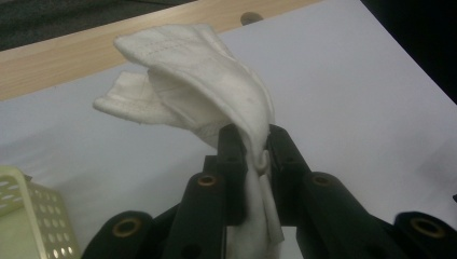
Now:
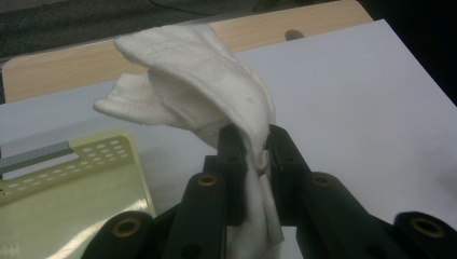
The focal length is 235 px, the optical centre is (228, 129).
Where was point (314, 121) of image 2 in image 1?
[277, 117]
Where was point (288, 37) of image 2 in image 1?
[244, 21]
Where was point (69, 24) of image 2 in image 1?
[17, 27]
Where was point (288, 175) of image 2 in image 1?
on the gripper
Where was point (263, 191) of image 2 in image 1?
moved
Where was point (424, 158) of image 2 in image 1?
[404, 144]
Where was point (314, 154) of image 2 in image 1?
hidden
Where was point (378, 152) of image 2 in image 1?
[353, 145]
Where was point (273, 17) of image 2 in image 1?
[226, 0]
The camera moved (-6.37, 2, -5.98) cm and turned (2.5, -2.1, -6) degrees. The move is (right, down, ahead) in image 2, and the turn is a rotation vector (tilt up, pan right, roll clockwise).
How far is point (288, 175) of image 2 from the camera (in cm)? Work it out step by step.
Match in image 1: it moves with the camera, so can't triangulate
Estimated depth ≈ 7.6 cm
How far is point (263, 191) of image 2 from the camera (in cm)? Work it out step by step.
Match in image 1: it moved, so can't triangulate
Estimated depth ≈ 8.4 cm
